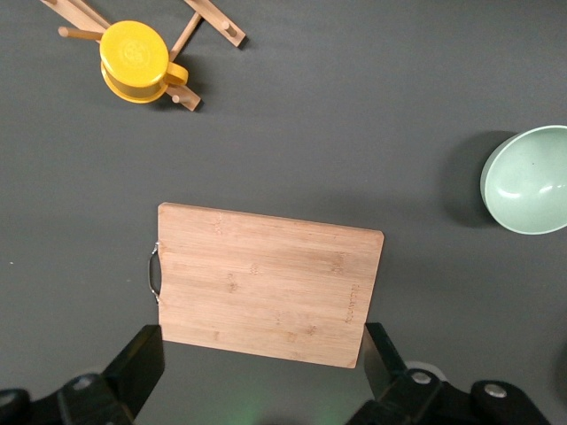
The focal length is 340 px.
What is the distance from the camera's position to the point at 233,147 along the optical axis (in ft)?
1.577

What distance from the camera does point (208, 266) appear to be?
20.62 inches

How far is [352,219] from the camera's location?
49.8 cm

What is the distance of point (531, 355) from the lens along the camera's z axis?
542 mm

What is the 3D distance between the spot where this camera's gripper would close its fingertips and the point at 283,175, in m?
0.344

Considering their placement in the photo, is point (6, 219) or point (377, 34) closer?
point (377, 34)

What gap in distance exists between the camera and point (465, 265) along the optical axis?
0.506m

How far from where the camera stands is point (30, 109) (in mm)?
485

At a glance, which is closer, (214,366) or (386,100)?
(386,100)

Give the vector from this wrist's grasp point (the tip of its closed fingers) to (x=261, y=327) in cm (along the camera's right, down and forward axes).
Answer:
(-2.9, 11.6, 38.5)

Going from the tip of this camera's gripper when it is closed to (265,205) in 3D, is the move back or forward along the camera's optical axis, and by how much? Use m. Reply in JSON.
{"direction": "forward", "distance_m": 0.337}

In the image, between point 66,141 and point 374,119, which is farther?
point 66,141

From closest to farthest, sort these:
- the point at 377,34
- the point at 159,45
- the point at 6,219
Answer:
1. the point at 159,45
2. the point at 377,34
3. the point at 6,219

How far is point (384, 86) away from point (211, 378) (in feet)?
1.793

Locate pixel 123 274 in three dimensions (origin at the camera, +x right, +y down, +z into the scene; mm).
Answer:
(-263, 95, 554)

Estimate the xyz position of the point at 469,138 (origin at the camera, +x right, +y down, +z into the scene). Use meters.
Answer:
(0.244, -0.103, 0.453)

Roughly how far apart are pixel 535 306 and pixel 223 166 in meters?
0.514

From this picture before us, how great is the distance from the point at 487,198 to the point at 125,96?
0.466m

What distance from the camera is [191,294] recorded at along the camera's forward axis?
0.542 meters

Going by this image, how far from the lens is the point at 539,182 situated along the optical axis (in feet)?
1.496

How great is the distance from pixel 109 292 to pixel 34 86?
0.327 meters

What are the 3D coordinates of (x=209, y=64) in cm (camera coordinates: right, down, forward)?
(-10.1, -20.1, 45.0)

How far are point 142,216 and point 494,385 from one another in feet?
1.673

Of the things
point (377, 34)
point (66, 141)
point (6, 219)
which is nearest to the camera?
point (377, 34)

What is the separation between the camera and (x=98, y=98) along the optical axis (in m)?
0.474

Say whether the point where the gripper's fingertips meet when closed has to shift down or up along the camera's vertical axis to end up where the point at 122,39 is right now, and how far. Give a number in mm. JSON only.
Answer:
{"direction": "up", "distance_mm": 243}

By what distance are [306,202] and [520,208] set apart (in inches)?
11.28
